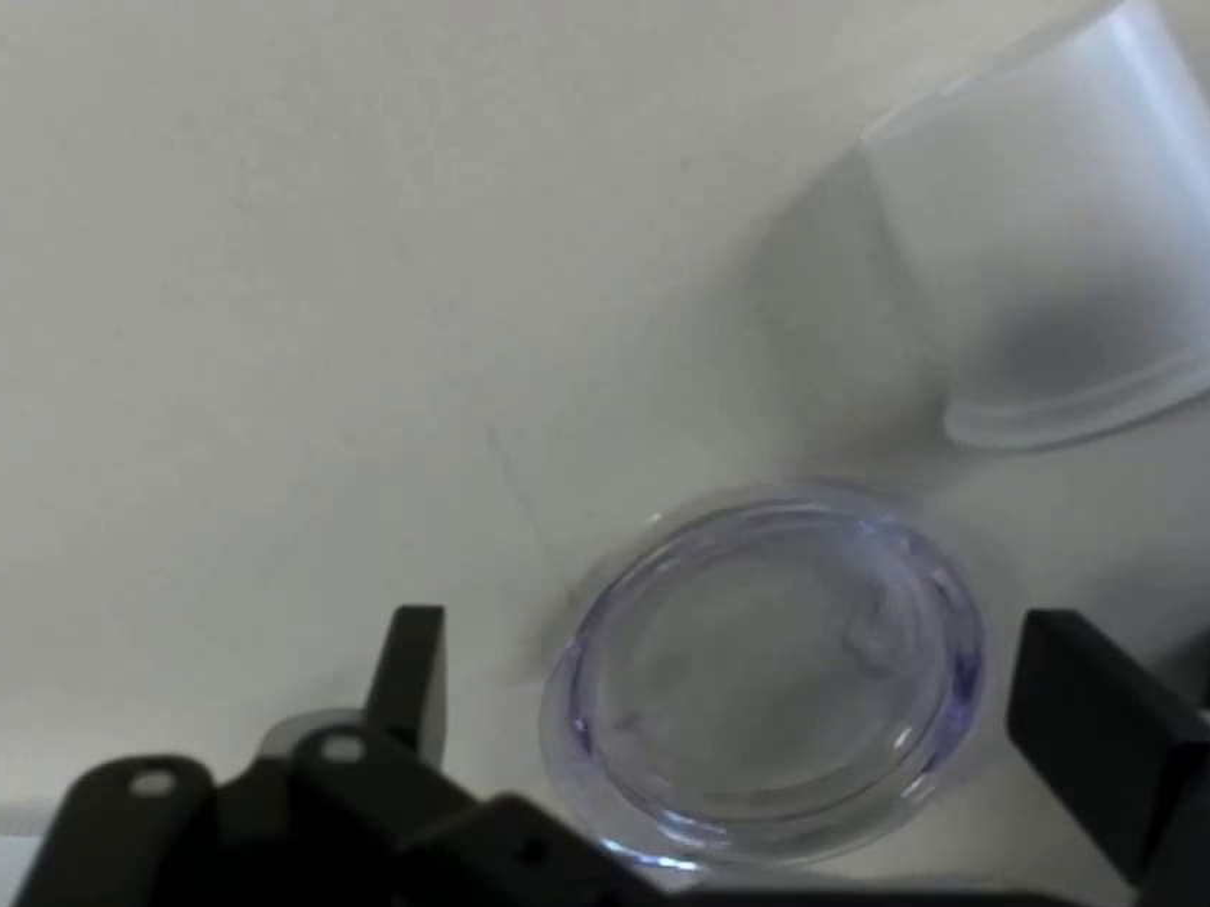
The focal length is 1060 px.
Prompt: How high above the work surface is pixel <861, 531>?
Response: 0.000 metres

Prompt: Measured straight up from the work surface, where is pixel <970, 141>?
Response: 0.031 metres

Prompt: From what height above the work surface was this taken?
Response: 0.168 metres

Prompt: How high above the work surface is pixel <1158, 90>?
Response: 0.037 metres

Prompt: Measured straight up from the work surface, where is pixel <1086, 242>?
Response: 0.039 metres

